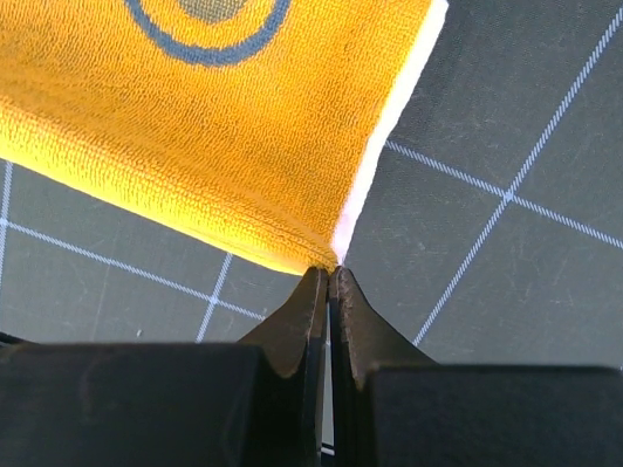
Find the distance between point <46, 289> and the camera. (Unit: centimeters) 24.6 centimeters from the camera.
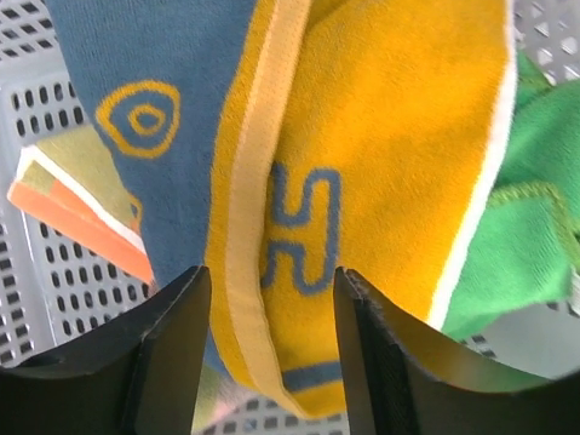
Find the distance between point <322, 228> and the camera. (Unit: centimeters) 17.5 centimeters from the camera.
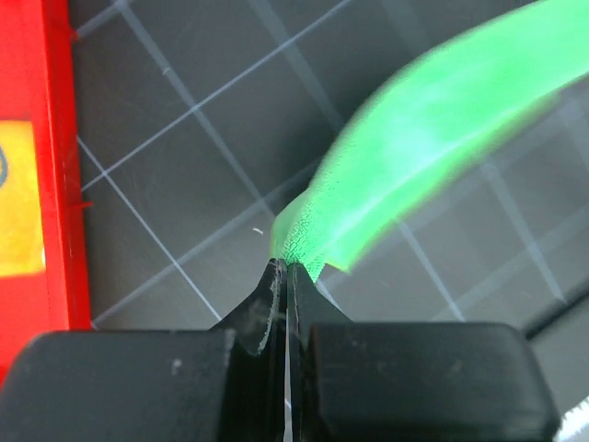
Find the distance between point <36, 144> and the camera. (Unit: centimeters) 26.4 centimeters from the camera.
